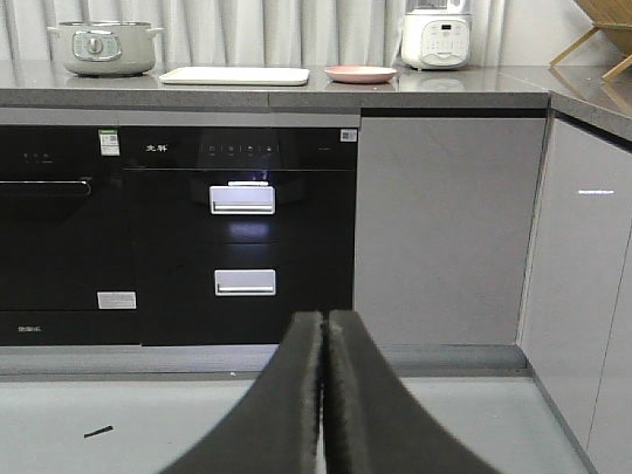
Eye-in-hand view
- Can you estimate how far the pink plate near column 361, row 74 is from the tray near column 234, row 74? Tell me briefly.
- Straight line: 0.36m.
- Determine the distance from point column 167, row 227 to the wooden rack near column 625, row 22. Tell me briefly.
- Roughly 1.41m in a straight line.
- Tell me how far into the scene the tray near column 234, row 74 sits, measured from the camera. Tell me briefly.
- About 1.60m from the camera.
- Estimate the depth separation of point column 241, row 22 relative to the pink plate near column 361, row 74. Answer in a sentence.
- It's 0.44m farther away.
- I need to know: is the wooden rack near column 625, row 22 over 2m from the camera? Write 1 for yes and 0 for no.
- 0
- Of the two, point column 563, row 54 and point column 67, row 468, which is closest to the camera? Tell me briefly.
- Closer: point column 67, row 468
- Report the point-to-point distance between point column 563, row 54 and point column 174, row 405. Tell me briefly.
- Around 1.64m, point to point.
- Find the depth of point column 174, row 405. Tell me briefly.
- About 1.59m.
